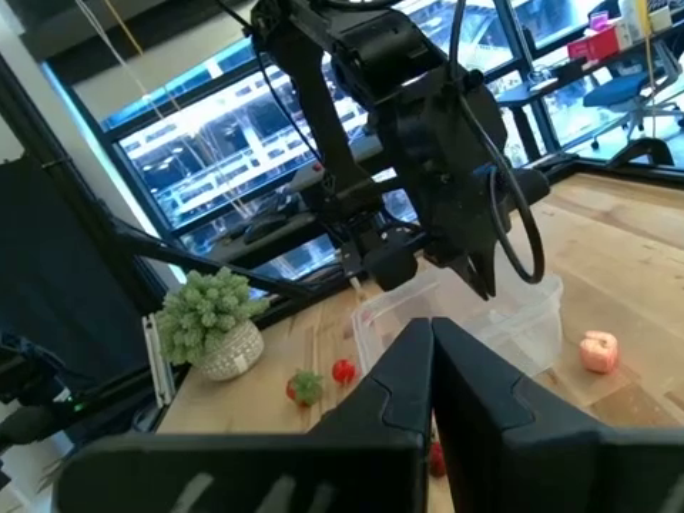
distance from camera to the surface at (600, 32): 2.21m.
farther from lens, the surface at (426, 94) or the surface at (86, 143): The surface at (86, 143).
depth reading for the surface at (183, 154): 3.41m.
